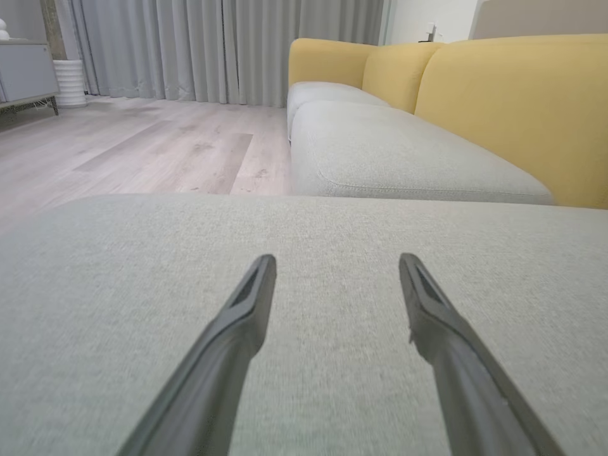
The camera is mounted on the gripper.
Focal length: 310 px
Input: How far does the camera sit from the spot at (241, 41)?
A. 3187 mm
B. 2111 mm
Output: A. 3187 mm
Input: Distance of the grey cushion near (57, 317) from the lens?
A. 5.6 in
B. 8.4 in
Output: B. 8.4 in
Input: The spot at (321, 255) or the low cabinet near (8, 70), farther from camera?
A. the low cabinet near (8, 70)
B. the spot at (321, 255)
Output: A. the low cabinet near (8, 70)
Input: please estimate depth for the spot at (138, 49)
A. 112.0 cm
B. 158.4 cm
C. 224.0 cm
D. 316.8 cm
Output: D. 316.8 cm
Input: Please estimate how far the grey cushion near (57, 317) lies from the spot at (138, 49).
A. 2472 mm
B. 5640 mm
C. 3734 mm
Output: C. 3734 mm
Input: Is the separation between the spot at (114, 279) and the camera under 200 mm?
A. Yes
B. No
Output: B. No
